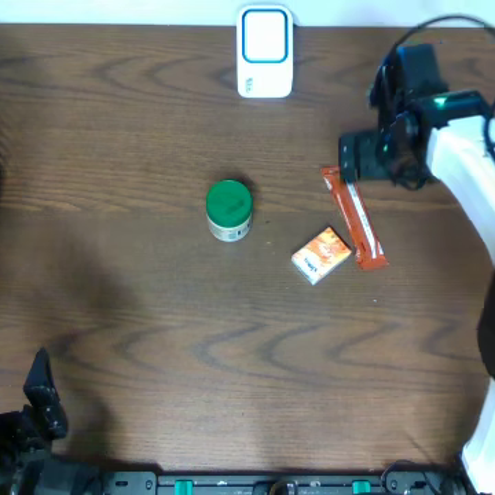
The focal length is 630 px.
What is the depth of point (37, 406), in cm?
55.8
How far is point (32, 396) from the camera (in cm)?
55.4
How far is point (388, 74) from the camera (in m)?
0.73
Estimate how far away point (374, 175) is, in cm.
81.4
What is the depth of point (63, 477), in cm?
69.0
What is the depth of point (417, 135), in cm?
65.3
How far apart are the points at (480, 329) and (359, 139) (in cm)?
34.2
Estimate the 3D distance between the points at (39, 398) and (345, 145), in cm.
50.2
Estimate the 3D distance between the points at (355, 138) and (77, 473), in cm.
53.7
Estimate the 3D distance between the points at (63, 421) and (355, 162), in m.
0.49
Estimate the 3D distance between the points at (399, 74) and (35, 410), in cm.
52.6
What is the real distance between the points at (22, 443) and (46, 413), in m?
0.03
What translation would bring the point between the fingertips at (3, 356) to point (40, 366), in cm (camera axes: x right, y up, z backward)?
5.0, -0.2, 4.1
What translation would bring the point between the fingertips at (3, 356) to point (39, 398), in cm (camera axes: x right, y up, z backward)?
5.6, -2.5, 6.5
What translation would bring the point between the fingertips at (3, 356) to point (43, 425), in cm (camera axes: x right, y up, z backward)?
5.5, -5.4, 4.9
